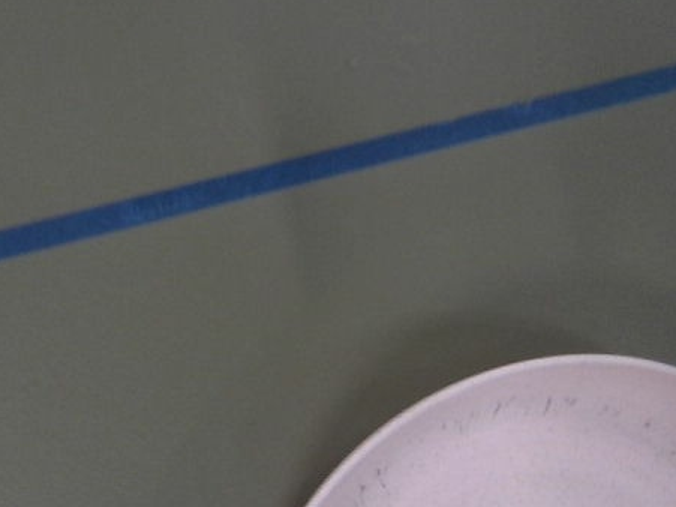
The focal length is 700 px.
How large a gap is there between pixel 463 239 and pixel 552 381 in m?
0.06

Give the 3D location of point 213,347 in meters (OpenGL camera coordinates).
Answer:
(-0.043, -0.033, -0.239)

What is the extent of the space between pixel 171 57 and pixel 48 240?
0.244ft

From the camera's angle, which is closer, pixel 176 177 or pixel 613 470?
pixel 176 177

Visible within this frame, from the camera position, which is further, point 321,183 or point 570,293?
point 570,293

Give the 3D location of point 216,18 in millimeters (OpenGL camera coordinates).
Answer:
(-42, 80, -237)

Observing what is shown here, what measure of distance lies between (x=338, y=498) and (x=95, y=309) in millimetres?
102

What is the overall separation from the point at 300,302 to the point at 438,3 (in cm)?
11.8

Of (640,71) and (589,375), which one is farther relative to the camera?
(640,71)

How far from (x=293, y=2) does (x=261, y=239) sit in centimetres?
8.3

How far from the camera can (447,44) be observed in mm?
256

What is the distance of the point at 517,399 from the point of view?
0.798 feet

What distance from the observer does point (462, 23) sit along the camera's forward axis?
0.843 ft

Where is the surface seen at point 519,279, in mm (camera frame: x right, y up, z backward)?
(67, -10, -264)

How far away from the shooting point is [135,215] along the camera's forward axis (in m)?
0.23

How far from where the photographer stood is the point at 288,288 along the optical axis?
0.24 m

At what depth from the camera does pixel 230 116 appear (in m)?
0.24

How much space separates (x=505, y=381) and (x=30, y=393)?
0.522 ft

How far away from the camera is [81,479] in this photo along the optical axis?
9.06 inches

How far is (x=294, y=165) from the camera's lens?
0.24m

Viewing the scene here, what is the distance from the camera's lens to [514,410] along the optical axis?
0.24m
